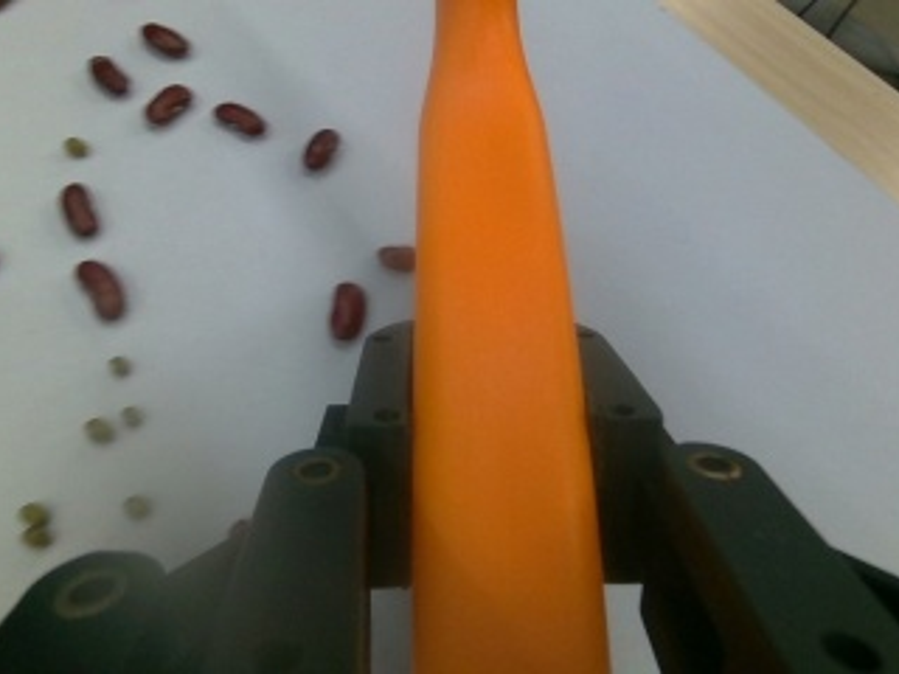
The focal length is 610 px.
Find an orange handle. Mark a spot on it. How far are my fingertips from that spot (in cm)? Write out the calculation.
Where the fingertips would meet: at (474, 371), depth: about 11.2 cm
Orange handle: at (507, 546), depth: about 6.9 cm
Forward = object depth - fingertip depth = 6.9 - 11.2 = -4.3 cm
Right of the fingertips: about 0.0 cm
Down from the fingertips: about 1.7 cm
Total distance = sqrt(forward^2 + right^2 + down^2) = sqrt((-4.3)^2 + 0.0^2 + 1.7^2) = 4.6 cm
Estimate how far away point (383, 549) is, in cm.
7.7
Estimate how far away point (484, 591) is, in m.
0.07
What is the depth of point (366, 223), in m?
0.17
